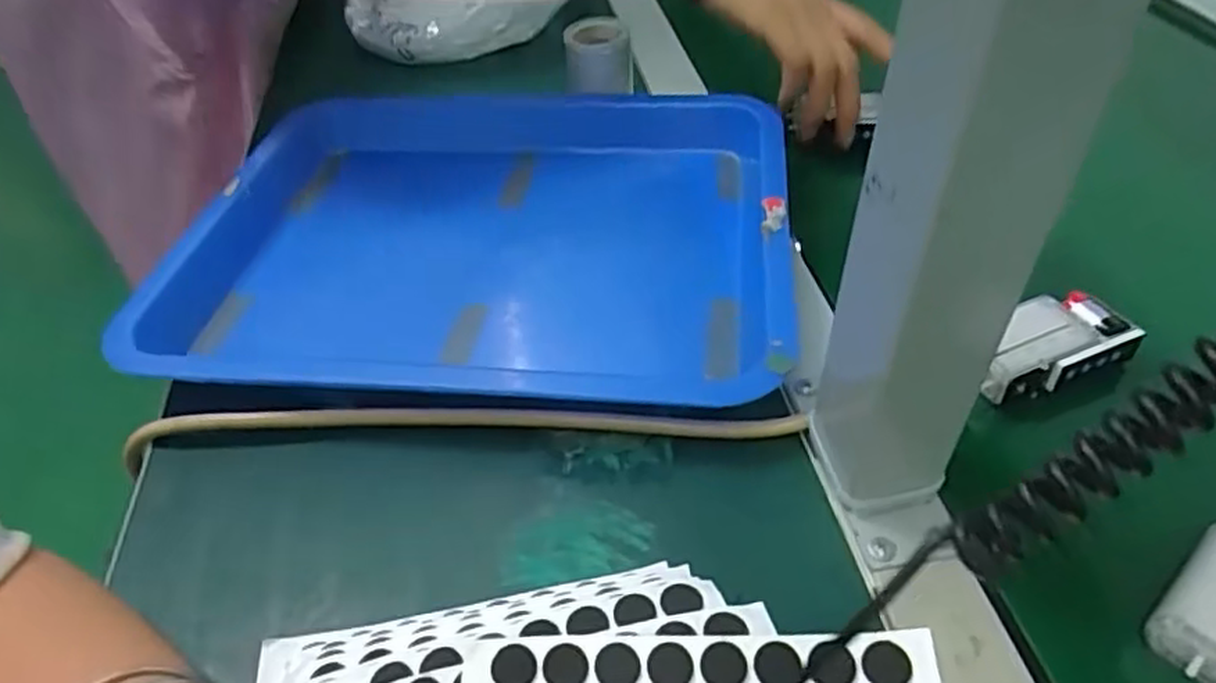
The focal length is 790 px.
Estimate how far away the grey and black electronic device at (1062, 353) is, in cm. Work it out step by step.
Edges: (984, 397), (1143, 329)
Real span: about 8.1 cm
Apparent span = sqrt((1143 - 984)^2 + (397 - 329)^2) = 173 px
Depth = focal length * real span / apparent span = 790 * 8.1 / 173 = 37.0 cm
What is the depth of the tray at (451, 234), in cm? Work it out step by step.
Edges: (105, 328), (797, 328)
Real span: about 40.6 cm
Apparent span = 797 - 105 = 692 px
Depth = focal length * real span / apparent span = 790 * 40.6 / 692 = 46.3 cm
